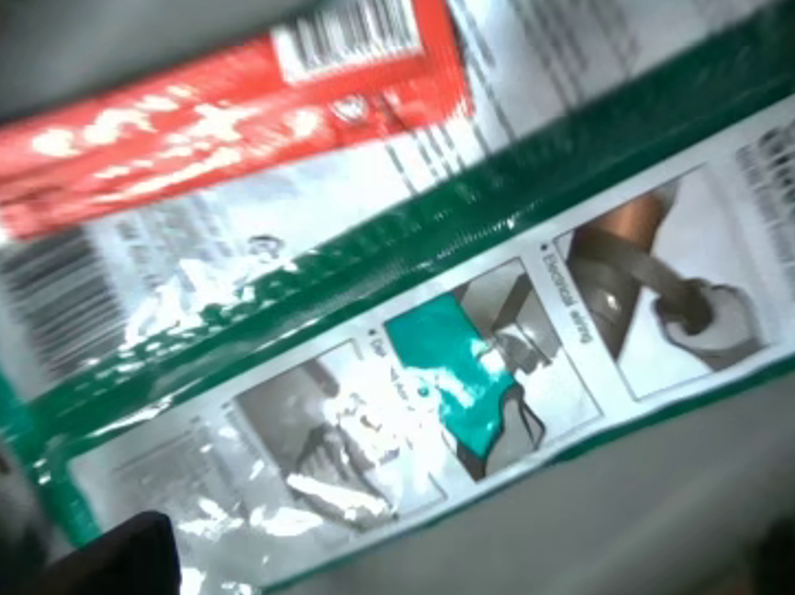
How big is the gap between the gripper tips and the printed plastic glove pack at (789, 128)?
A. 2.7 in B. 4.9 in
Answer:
B. 4.9 in
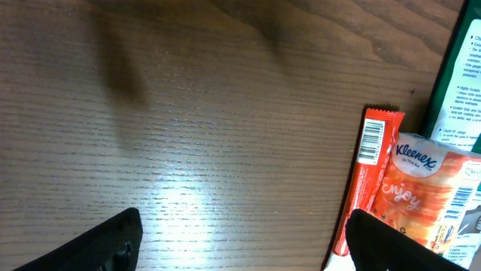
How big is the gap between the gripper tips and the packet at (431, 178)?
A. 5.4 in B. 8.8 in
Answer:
A. 5.4 in
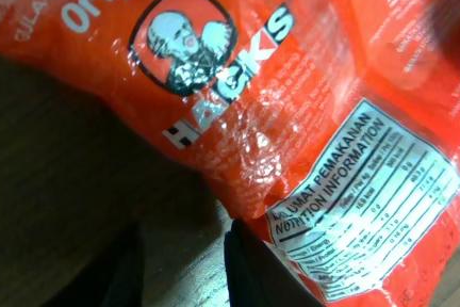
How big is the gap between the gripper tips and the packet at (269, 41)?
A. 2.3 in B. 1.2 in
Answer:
A. 2.3 in
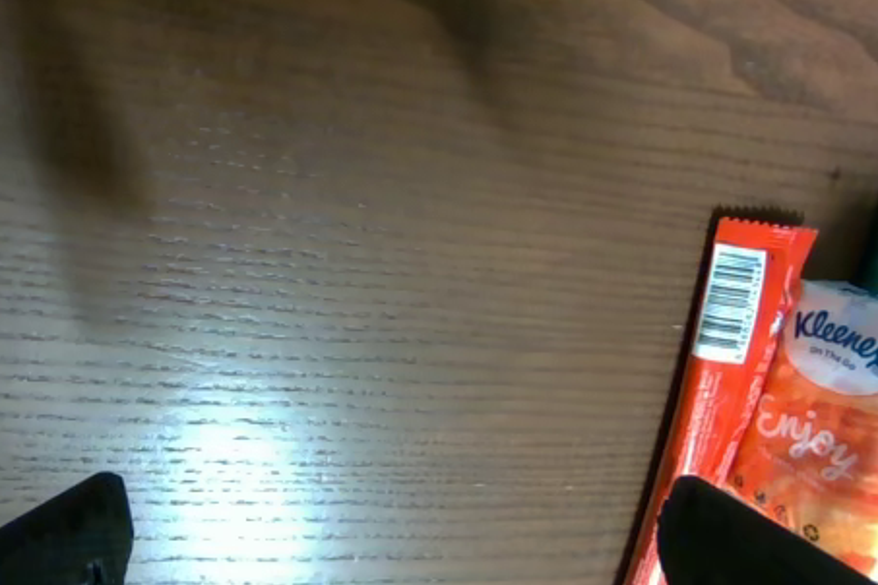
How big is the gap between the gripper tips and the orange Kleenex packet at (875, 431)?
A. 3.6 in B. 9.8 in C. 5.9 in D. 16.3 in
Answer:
C. 5.9 in
